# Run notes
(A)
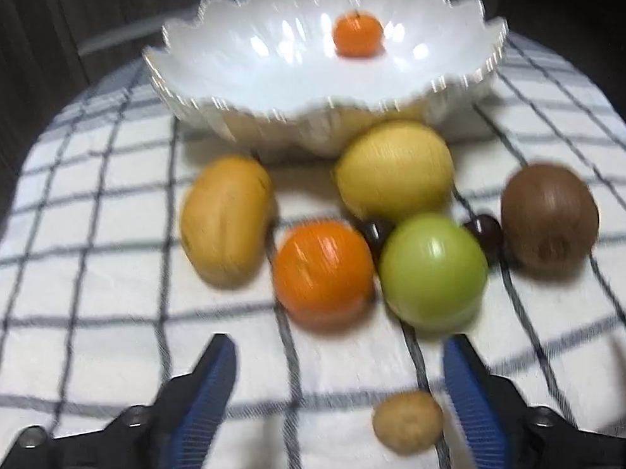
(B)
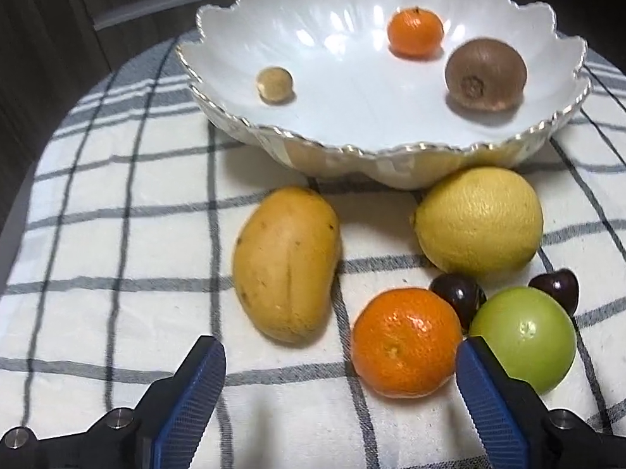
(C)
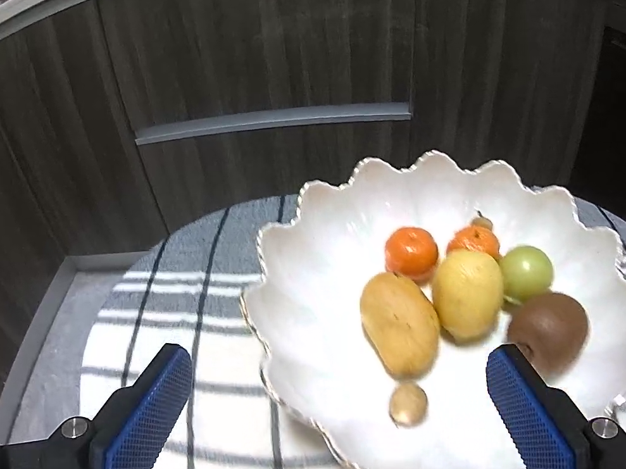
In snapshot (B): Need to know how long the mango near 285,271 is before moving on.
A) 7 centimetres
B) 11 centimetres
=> A) 7 centimetres
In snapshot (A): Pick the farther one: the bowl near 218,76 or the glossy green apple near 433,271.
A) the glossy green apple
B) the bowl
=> B) the bowl
